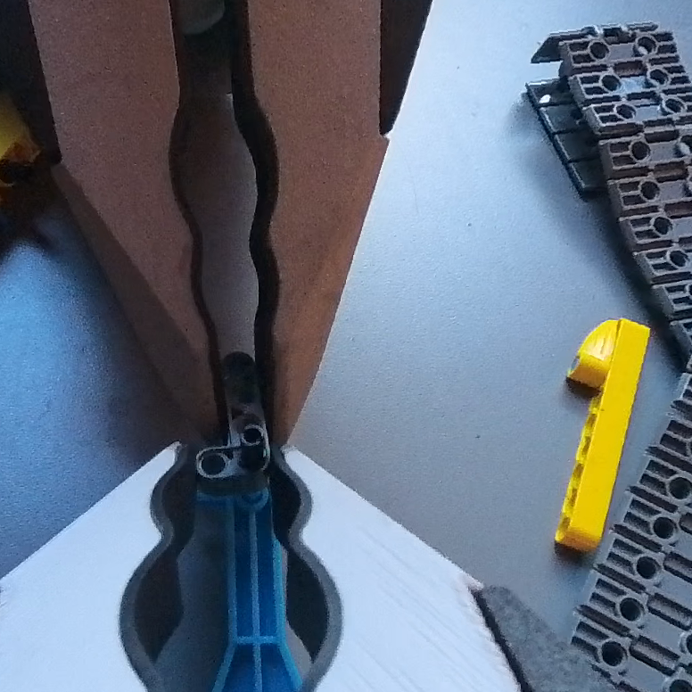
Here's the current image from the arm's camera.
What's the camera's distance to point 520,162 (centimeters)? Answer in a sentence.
That's 25.8 cm.
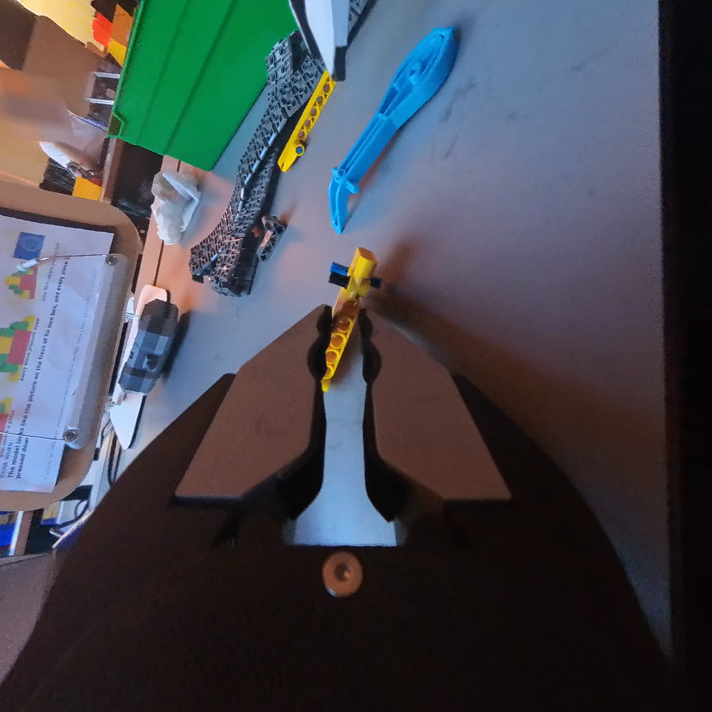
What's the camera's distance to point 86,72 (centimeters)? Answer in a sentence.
That's 147.6 cm.
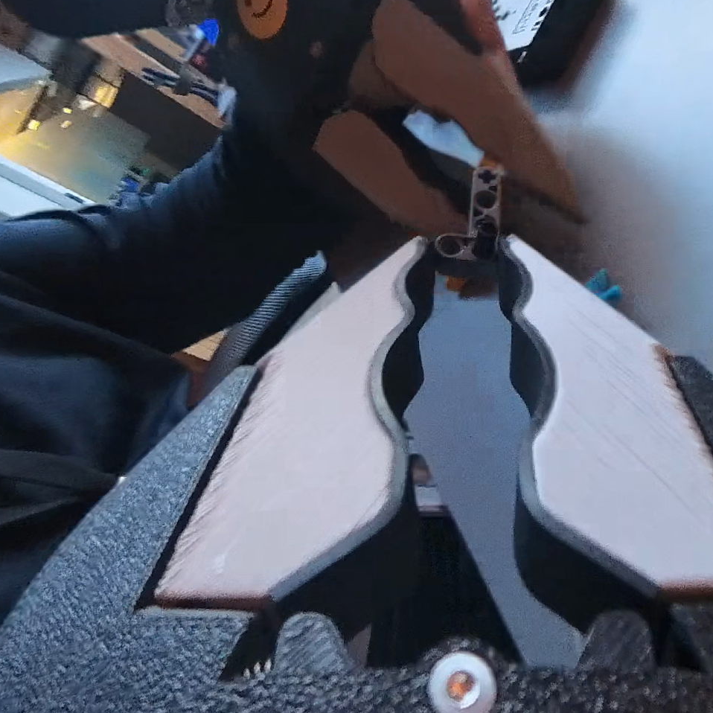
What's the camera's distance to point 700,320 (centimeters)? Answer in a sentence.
That's 15.5 cm.
